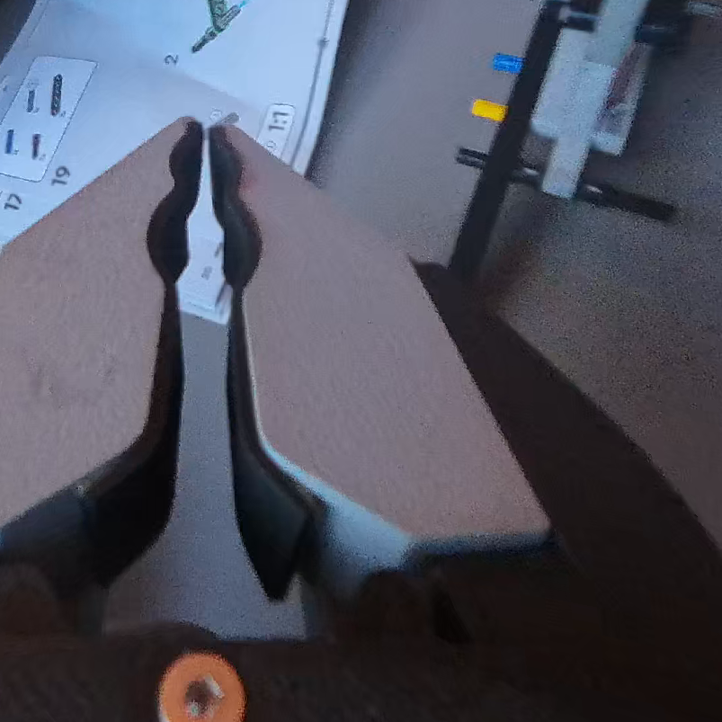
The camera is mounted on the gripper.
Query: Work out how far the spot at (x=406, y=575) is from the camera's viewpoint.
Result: about 0.069 m
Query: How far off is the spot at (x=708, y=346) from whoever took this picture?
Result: about 0.214 m
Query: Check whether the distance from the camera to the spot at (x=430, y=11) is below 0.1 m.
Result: nope
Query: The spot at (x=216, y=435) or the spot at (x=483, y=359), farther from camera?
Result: the spot at (x=216, y=435)
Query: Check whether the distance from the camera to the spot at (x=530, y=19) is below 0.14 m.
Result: nope
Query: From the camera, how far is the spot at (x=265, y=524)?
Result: about 0.080 m
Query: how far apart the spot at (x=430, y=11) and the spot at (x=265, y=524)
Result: about 0.222 m
